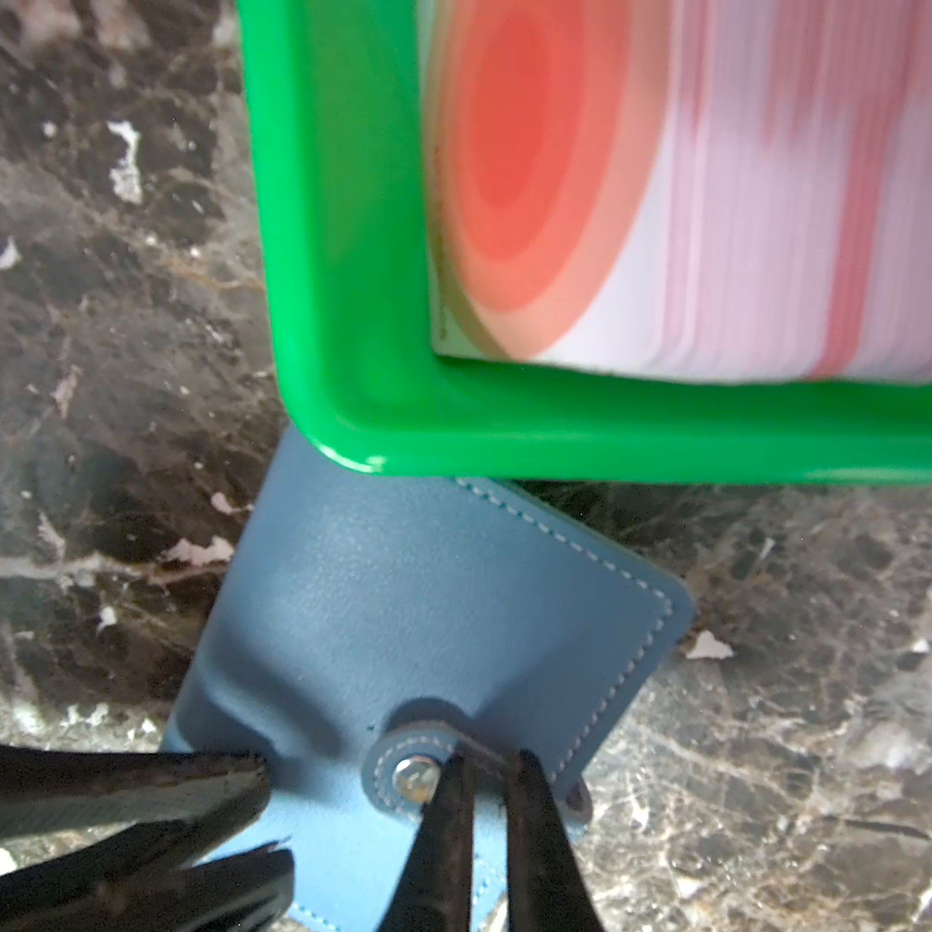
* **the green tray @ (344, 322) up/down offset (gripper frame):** Up by 3.0 in
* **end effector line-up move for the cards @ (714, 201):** Right by 0.8 in, up by 3.5 in
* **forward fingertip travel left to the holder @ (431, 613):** 0.4 in
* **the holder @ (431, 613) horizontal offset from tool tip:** Left by 0.4 in
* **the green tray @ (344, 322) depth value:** 2.5 in
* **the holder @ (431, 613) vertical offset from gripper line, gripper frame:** Up by 1.1 in
